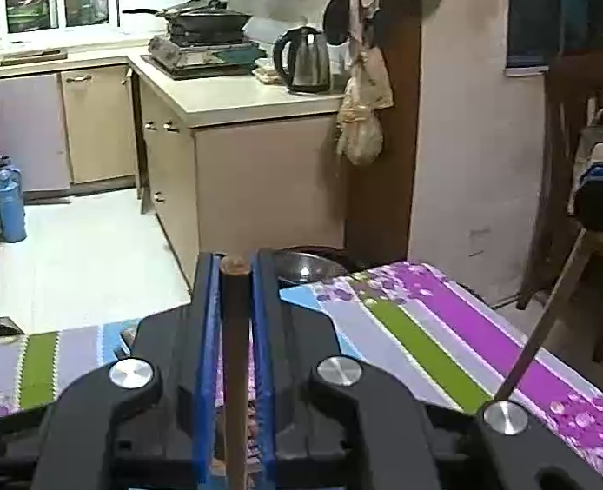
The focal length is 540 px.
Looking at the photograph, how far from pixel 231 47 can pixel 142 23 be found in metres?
1.331

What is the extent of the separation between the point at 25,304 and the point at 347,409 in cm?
212.3

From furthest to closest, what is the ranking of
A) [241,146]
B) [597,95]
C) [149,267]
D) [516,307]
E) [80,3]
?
1. [80,3]
2. [149,267]
3. [516,307]
4. [597,95]
5. [241,146]

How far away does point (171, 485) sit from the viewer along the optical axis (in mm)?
72

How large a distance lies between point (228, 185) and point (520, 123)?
979 millimetres

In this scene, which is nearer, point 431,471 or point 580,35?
point 431,471

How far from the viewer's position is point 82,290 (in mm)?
2023

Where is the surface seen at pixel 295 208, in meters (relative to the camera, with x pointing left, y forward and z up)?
(0.018, 1.742, 0.120)

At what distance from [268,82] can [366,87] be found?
0.486 metres

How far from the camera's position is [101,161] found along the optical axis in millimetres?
2805

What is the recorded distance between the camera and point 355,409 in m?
0.076

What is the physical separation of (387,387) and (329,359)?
0.011 meters

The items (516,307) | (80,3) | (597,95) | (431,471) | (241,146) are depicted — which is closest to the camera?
(431,471)

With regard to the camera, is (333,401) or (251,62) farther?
(251,62)

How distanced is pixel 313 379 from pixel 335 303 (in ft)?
2.245

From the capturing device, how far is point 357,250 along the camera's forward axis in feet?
6.030

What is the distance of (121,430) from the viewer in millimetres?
73

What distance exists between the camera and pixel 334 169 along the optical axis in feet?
5.674

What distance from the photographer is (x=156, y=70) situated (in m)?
2.109

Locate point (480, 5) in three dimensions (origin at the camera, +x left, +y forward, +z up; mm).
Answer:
(-540, 1383, 667)

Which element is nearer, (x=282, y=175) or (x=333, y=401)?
(x=333, y=401)

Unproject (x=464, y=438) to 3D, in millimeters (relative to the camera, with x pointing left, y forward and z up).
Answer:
(-25, 75, -30)

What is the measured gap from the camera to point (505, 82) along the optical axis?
1.544 m
